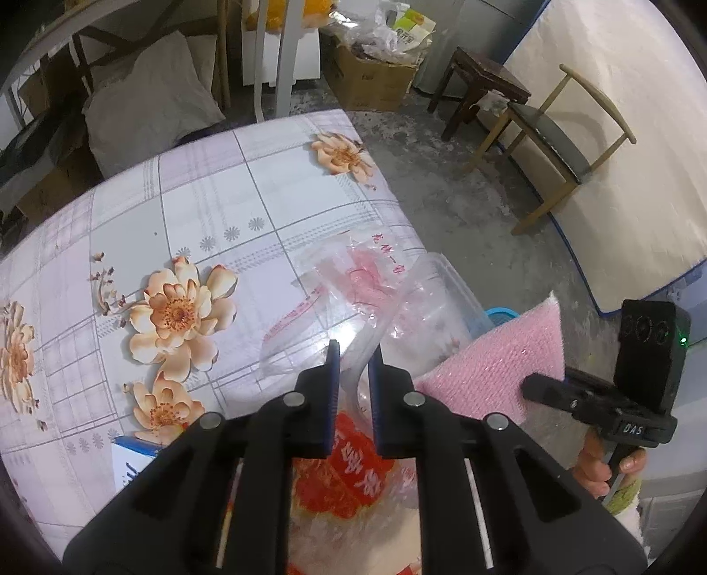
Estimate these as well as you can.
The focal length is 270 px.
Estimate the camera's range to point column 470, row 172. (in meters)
Depth: 1.103 meters.
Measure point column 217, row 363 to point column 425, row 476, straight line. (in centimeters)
About 18.0 centimeters apart.
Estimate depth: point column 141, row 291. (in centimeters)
18.3 centimeters from the camera.
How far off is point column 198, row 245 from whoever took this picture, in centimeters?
Depth: 21.2 centimeters.
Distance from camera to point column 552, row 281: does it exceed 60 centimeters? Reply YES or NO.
YES
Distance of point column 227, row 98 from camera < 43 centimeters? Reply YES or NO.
NO
